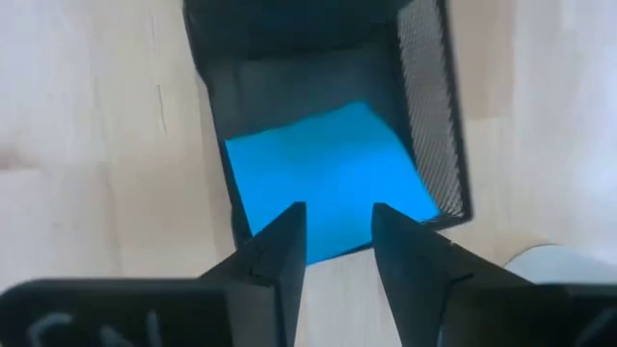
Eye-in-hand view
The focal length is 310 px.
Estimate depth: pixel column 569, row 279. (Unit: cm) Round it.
Estimated at 18 cm.
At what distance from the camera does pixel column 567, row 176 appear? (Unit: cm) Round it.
21 cm from the camera.
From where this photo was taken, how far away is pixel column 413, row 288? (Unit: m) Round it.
Depth: 0.08 m.
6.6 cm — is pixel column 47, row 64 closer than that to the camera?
no
